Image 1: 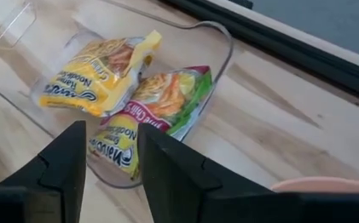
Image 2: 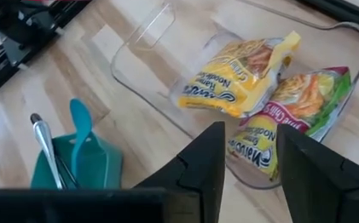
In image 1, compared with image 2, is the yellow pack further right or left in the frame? left
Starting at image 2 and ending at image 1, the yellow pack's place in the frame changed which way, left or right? left
